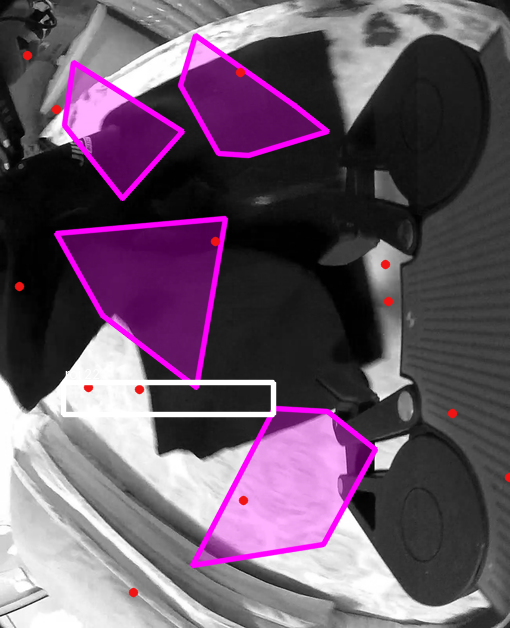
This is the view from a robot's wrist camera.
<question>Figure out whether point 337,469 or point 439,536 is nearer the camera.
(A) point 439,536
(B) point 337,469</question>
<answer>A</answer>
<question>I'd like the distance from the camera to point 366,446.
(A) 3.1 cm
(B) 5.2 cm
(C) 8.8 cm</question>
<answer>C</answer>
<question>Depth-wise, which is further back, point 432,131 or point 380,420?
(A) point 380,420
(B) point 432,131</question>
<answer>A</answer>
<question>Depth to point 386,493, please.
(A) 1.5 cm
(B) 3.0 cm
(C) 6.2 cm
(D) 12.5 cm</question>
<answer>C</answer>
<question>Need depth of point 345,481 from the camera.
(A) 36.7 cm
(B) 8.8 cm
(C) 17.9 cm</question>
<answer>B</answer>
